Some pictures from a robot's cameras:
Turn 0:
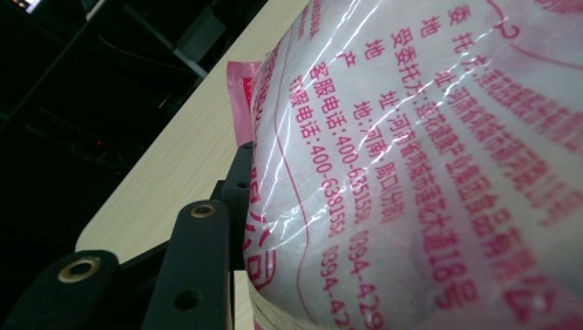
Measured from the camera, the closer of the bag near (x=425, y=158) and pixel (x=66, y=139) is the bag near (x=425, y=158).
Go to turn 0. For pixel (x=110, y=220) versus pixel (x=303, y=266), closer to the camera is pixel (x=303, y=266).
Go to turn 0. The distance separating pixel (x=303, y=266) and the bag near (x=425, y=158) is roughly 3.7cm.
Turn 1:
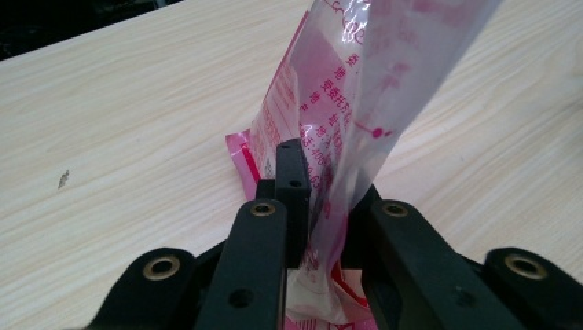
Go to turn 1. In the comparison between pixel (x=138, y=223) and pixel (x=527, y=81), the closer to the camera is pixel (x=138, y=223).
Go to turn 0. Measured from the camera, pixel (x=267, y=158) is 8.7cm away.
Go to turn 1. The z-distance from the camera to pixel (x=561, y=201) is 18.2cm.
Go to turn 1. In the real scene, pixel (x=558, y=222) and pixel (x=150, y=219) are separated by 25.1cm, point to point.
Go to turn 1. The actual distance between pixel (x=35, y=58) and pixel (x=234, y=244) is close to 40.1cm.
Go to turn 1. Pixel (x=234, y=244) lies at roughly 6.3cm from the camera.
